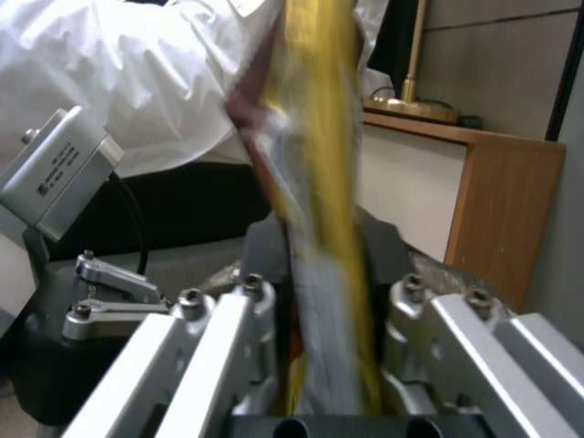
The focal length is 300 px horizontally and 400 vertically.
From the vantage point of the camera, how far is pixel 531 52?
577 mm

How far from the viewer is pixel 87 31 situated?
1.460 ft

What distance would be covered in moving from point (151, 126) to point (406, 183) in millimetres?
415

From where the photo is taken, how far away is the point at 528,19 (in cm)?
57.4

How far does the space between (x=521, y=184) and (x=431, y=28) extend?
0.421m

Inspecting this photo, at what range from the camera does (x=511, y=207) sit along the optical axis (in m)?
0.477

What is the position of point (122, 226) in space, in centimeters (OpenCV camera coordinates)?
(-31.4, 1.2, 54.8)

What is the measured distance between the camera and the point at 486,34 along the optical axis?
2.105 ft

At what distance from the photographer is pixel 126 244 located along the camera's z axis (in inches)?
22.09

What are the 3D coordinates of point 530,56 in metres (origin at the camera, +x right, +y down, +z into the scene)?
(0.477, -0.240, 0.577)

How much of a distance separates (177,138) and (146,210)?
145 mm

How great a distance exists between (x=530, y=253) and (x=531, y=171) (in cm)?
14.8

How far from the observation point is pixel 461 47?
692 millimetres

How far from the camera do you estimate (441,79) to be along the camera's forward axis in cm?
74.4

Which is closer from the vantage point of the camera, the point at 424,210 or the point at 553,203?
the point at 424,210

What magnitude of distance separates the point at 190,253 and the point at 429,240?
466 millimetres

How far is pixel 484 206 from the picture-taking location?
43.5 centimetres

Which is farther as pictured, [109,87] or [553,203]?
[553,203]

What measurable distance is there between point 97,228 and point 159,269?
0.408ft

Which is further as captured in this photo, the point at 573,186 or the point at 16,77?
the point at 573,186

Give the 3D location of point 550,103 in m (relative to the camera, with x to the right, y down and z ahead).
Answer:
(0.502, -0.166, 0.561)
